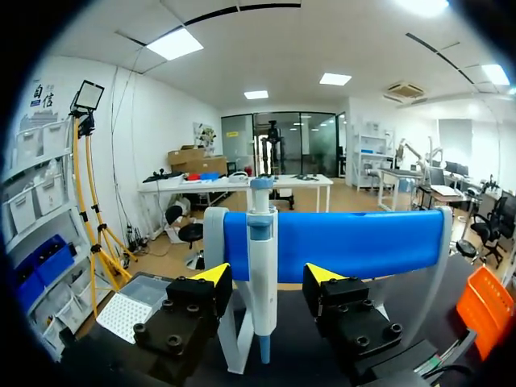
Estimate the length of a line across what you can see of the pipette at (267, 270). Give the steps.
Actual span ≈ 2.2 cm
Opposite edges: (249, 270), (277, 270)
Span in the image = 277 - 249 = 28 px
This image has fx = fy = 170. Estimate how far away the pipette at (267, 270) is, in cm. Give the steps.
Distance = focal length * actual span / span in the image = 170 * 2.2 / 28 = 13.4 cm
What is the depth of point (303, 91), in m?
3.75
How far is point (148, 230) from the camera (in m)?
2.06
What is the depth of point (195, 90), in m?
3.10
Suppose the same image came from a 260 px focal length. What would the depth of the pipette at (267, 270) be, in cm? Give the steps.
Distance = focal length * actual span / span in the image = 260 * 2.2 / 28 = 20.4 cm
